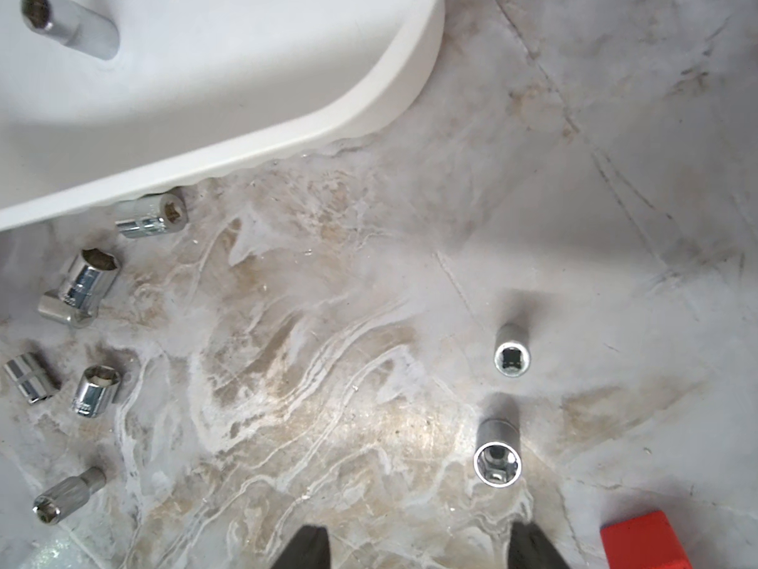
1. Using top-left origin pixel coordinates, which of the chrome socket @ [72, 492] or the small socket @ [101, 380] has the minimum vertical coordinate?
the small socket
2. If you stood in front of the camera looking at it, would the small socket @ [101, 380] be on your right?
yes
